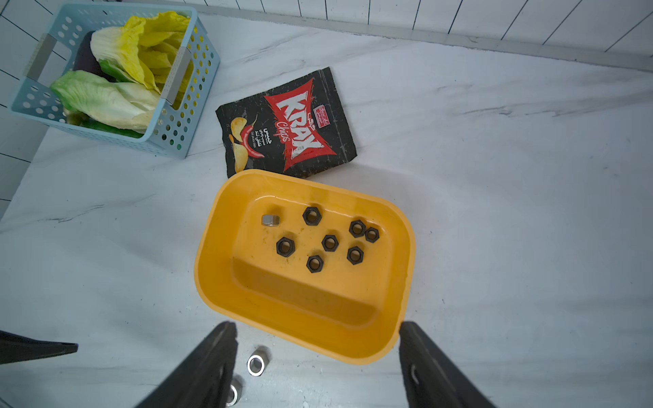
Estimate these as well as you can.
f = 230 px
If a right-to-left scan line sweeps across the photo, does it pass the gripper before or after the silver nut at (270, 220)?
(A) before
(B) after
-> (A) before
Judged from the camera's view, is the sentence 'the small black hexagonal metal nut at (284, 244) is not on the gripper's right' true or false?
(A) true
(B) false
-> (A) true
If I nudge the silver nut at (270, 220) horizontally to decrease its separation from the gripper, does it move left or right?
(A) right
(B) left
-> (A) right
